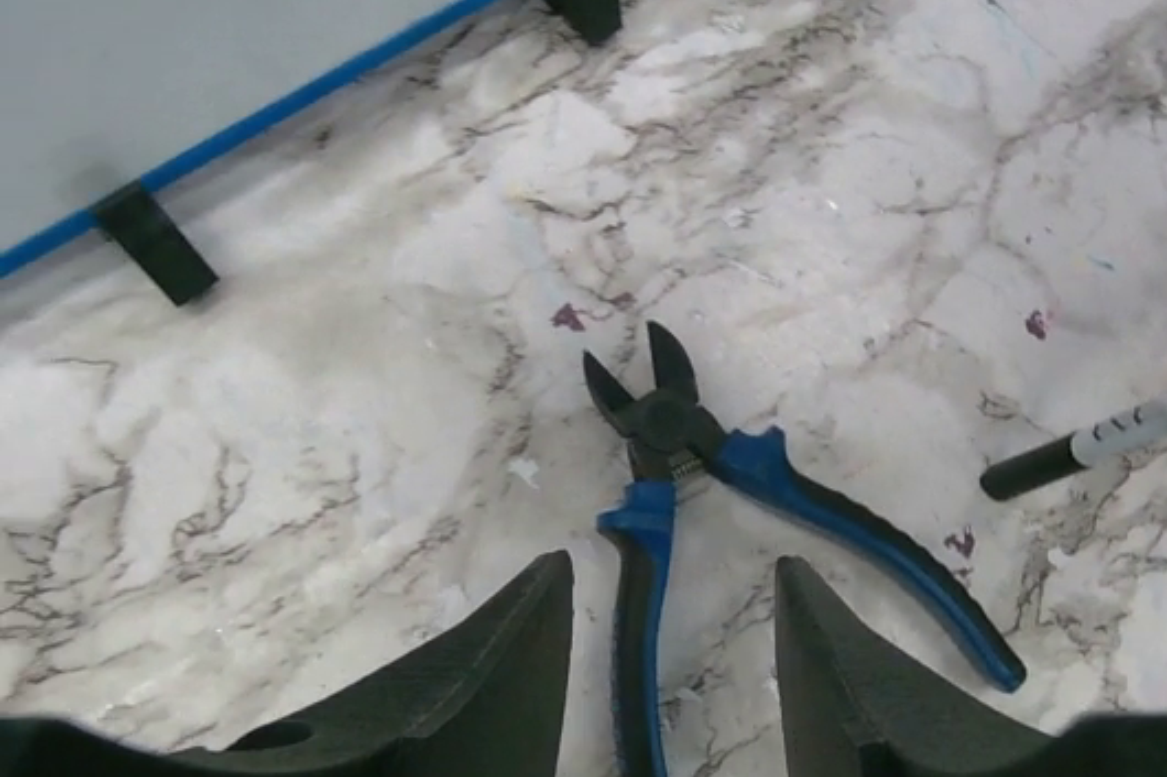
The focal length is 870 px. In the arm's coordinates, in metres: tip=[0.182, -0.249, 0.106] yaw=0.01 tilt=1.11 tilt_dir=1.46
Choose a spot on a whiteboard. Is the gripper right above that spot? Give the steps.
Whiteboard: pixel (155, 42)
Spot straight below the gripper: (618, 602)
Error right in the picture ≈ -0.111 m
Error up in the picture ≈ 0.120 m
Picture right, in the arm's axes = (cos(yaw), sin(yaw)) = (cos(0.01), sin(0.01)) = (1.000, 0.010)
Picture up, in the arm's axes = (-sin(yaw), cos(yaw)) = (-0.010, 1.000)
Move = error right × picture right + error up × picture up = -0.111 × (1.000, 0.010) + 0.120 × (-0.010, 1.000) = (-0.112, 0.119) m
Goal = tip + move = (0.182, -0.249) + (-0.112, 0.119) = (0.070, -0.130) m
Distance to move = √((-0.112)² + 0.119²) = 0.163 m
Lined up (within 0.02 m)? 0.163 ≥ 0.02, so no
